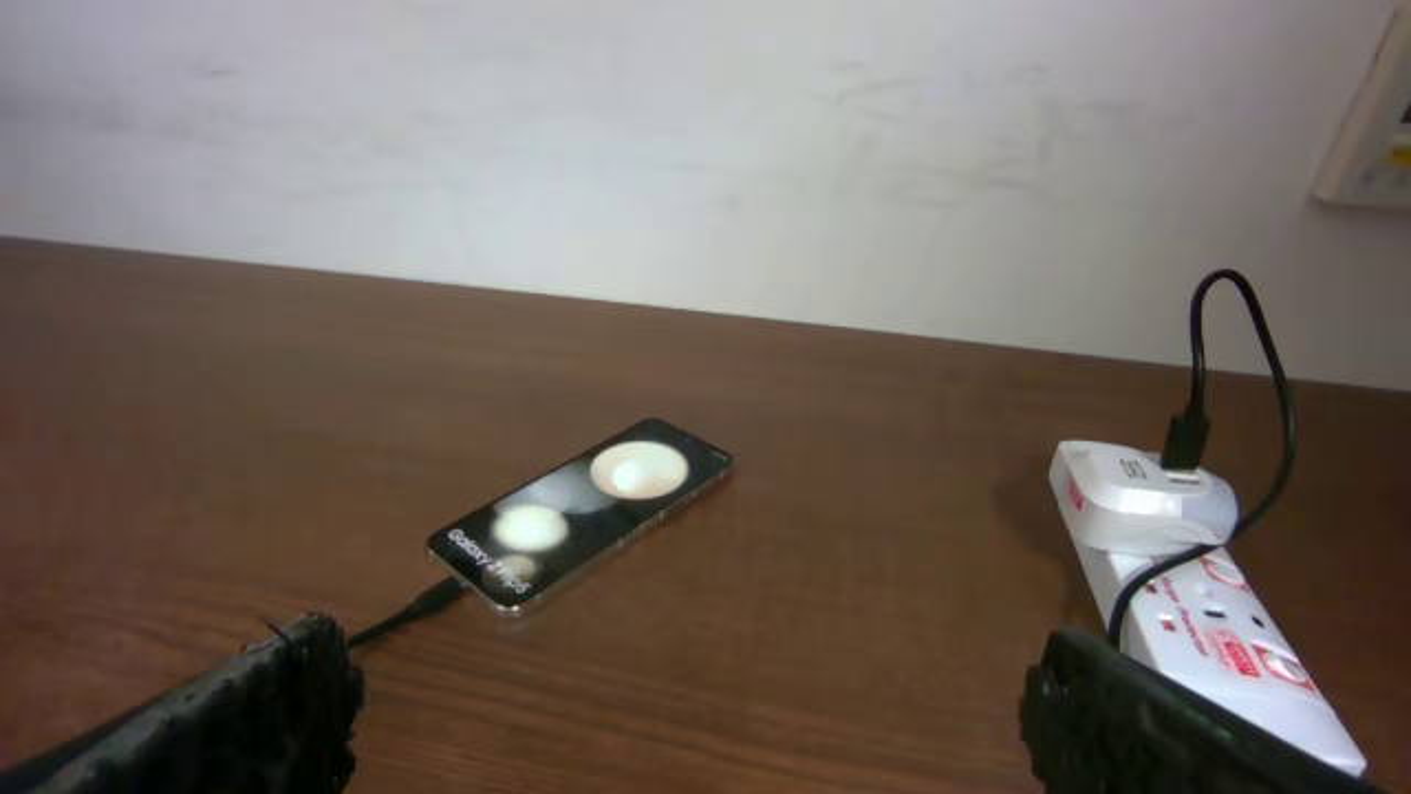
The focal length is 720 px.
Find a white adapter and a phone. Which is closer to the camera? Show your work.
White adapter: at (1138, 508), depth ≈ 32.5 cm
Phone: at (552, 528), depth ≈ 36.3 cm
Compare the depths: 32.5 < 36.3
Answer: white adapter
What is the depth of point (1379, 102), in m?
0.472
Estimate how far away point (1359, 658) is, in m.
0.321
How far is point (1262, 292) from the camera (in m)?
0.549
